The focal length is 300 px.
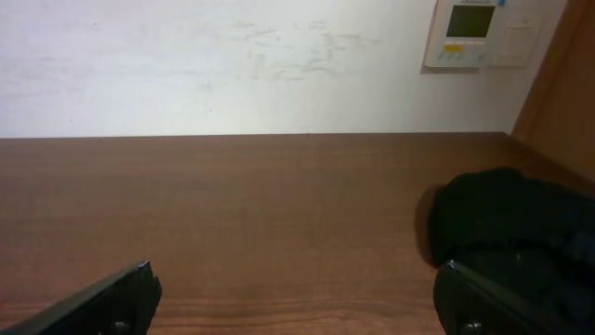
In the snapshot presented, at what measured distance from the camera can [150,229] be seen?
0.36m

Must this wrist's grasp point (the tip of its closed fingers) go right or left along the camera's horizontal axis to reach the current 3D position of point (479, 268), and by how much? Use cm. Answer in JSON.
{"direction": "right", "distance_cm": 18.1}

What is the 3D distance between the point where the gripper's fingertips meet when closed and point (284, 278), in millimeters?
226

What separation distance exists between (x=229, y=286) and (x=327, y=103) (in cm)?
41.9

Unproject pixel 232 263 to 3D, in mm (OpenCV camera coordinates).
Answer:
(-66, 104, 322)

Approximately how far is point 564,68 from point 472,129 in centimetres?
18.8

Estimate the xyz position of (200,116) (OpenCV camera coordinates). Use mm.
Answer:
(-187, -98, 597)

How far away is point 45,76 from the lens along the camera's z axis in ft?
1.74

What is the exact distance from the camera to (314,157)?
1.776 feet

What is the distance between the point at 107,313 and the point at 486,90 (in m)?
0.74

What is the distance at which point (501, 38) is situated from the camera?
0.57 meters

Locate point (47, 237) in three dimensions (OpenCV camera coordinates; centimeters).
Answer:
(-28.7, 8.3, 34.7)

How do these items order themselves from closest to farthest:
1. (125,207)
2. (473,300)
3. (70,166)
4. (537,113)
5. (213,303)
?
(473,300) < (213,303) < (125,207) < (70,166) < (537,113)

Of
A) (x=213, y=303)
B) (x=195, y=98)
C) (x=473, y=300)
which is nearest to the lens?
(x=473, y=300)

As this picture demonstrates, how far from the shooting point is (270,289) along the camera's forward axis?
29.5 cm

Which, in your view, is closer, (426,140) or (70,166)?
(70,166)

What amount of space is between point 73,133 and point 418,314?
66.0 centimetres

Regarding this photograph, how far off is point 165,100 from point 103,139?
14.7 centimetres

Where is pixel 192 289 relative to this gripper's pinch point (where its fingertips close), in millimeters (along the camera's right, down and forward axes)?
(-99, 85, 197)

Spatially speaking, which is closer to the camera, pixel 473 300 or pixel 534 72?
pixel 473 300

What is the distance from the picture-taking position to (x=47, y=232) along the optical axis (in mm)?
355

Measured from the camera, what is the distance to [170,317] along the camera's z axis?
26.5cm

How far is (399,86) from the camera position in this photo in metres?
0.61

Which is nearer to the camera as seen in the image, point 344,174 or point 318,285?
point 318,285

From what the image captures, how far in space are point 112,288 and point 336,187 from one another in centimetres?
40.1

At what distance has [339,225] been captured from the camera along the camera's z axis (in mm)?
383

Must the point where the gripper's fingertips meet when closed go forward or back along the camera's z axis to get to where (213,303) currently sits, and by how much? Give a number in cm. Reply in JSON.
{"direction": "forward", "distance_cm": 18.5}
